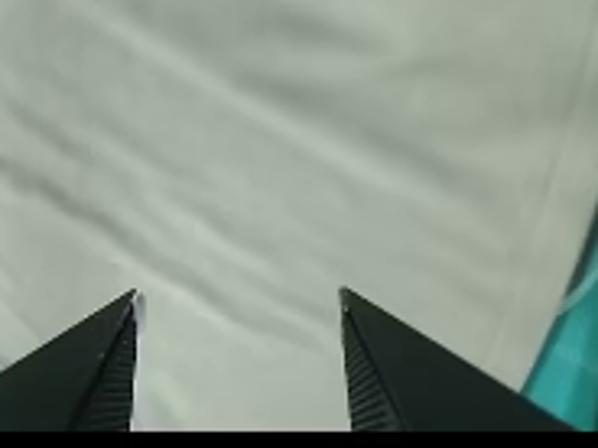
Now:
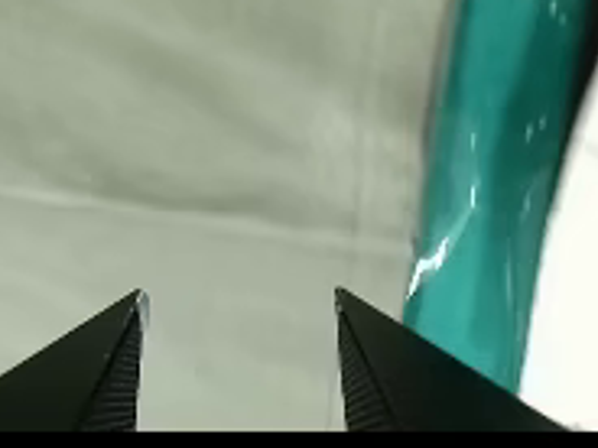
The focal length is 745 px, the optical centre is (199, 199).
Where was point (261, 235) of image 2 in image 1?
[390, 190]
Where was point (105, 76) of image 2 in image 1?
[278, 53]
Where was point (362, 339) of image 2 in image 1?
on the gripper
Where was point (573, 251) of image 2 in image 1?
out of view
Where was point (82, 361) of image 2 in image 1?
on the gripper
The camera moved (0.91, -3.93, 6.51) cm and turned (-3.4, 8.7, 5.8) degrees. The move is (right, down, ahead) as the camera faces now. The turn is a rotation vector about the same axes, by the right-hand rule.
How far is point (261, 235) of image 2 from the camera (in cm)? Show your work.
In image 1: (390, 190)
Lens distortion: small
Corrected for the turn = (390, 190) rotated by (3.4, -8.7, -5.8) degrees = (270, 133)
Disparity in y = 133 - 235 = -102 px
Pixels from centre = 133 - 199 = -66 px
Depth = (focal length × move down - pixels from centre × move ahead) / disparity = (745 × (-3.93) - (-66) × 6.51) / (-102) = (-2927.85 - (-429.66)) / (-102) = -2498.19 / (-102) = 24.5 cm
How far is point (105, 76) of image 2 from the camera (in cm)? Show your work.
In image 1: (278, 53)
Lens distortion: small
Corrected for the turn = (278, 53) rotated by (3.4, -8.7, -5.8) degrees = (147, 5)
Disparity in y = 5 - 76 = -71 px
Pixels from centre = 5 - 199 = -194 px
Depth = (focal length × move down - pixels from centre × move ahead) / disparity = (745 × (-3.93) - (-194) × 6.51) / (-71) = (-2927.85 - (-1262.94)) / (-71) = -1664.91 / (-71) = 23.4 cm
